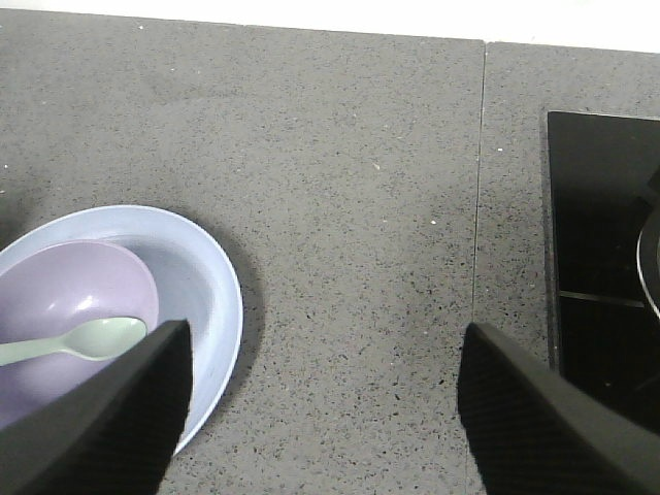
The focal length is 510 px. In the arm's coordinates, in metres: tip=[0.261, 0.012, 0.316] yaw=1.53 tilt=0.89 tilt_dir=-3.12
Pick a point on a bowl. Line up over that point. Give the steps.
Bowl: pixel (67, 284)
Where the gripper would land: (352, 467)
Gap right in the picture ≈ -0.222 m
Gap up in the picture ≈ 0.132 m
Picture right, in the arm's axes = (cos(yaw), sin(yaw)) = (cos(1.53), sin(1.53)) = (0.041, 0.999)
Picture up, in the arm's axes = (-sin(yaw), cos(yaw)) = (-0.999, 0.041)
Move = gap right × picture right + gap up × picture up = -0.222 × (0.041, 0.999) + 0.132 × (-0.999, 0.041) = (-0.141, -0.216) m
New position = tip + move = (0.261, 0.012) + (-0.141, -0.216) = (0.120, -0.204) m
Length of the move = √((-0.141)² + (-0.216)²) = 0.258 m
Lined up before moving (within 0.02 m)? 0.258 ≥ 0.02, so no
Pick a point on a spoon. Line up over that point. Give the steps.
Spoon: pixel (101, 339)
Where the gripper would land: (352, 467)
Gap right in the picture ≈ -0.182 m
Gap up in the picture ≈ 0.086 m
Picture right, in the arm's axes = (cos(yaw), sin(yaw)) = (cos(1.53), sin(1.53)) = (0.041, 0.999)
Picture up, in the arm's axes = (-sin(yaw), cos(yaw)) = (-0.999, 0.041)
Move = gap right × picture right + gap up × picture up = -0.182 × (0.041, 0.999) + 0.086 × (-0.999, 0.041) = (-0.093, -0.178) m
New position = tip + move = (0.261, 0.012) + (-0.093, -0.178) = (0.168, -0.166) m
Length of the move = √((-0.093)² + (-0.178)²) = 0.201 m
Lined up before moving (within 0.02 m)? 0.201 ≥ 0.02, so no
